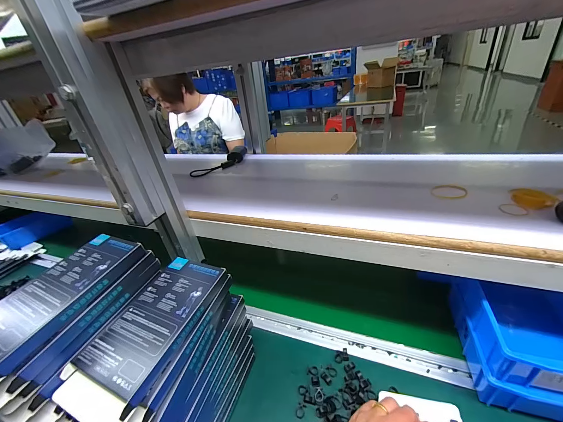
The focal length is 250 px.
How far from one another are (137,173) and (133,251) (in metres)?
0.109

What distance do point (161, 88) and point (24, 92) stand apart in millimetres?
446

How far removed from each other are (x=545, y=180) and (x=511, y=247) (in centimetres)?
28.2

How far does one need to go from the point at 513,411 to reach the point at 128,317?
513 millimetres

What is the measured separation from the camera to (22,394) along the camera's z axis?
0.793ft

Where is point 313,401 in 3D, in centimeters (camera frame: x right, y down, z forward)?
(4.6, 27.7, 36.4)

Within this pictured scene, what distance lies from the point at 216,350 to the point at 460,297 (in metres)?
0.405

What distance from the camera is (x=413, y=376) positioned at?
1.258 ft

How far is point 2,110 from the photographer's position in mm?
1043

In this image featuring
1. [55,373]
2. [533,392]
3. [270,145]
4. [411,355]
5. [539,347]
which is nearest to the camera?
[55,373]

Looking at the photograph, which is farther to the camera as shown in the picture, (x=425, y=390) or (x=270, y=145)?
(x=270, y=145)

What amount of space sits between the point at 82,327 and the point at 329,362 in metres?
0.351

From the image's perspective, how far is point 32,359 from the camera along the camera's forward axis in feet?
0.806

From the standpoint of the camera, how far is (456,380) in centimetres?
37.2

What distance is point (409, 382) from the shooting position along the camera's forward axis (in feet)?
1.234

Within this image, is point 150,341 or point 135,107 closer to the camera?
point 150,341

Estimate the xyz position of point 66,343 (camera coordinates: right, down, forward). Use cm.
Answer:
(-23.2, 14.3, 26.9)

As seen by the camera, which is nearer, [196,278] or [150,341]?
[150,341]

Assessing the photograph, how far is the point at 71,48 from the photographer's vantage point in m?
0.271

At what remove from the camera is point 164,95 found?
43.80 inches

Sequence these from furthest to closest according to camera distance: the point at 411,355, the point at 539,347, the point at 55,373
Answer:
the point at 411,355 → the point at 539,347 → the point at 55,373

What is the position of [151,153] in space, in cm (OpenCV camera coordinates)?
(-19.3, -8.5, 37.0)

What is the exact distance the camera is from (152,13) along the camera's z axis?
244 mm
